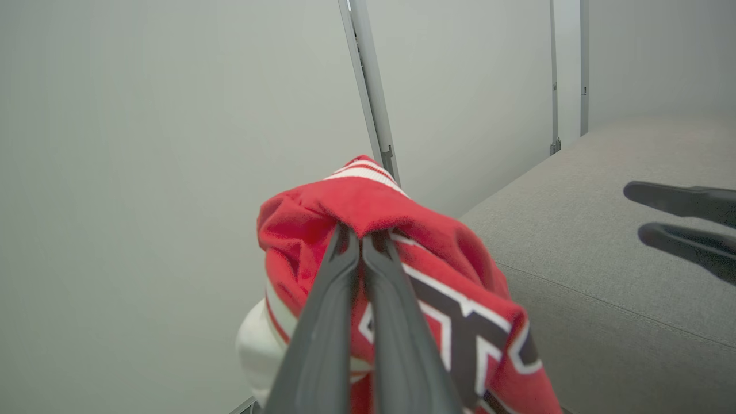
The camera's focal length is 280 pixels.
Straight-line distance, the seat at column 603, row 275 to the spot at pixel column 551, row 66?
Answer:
~1.256 meters
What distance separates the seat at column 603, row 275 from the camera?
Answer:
~0.385 meters
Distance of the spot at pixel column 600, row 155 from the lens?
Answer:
~0.719 meters
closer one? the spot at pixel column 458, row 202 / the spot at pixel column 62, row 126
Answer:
the spot at pixel column 62, row 126
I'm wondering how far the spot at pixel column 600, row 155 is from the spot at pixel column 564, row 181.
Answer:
~0.191 meters
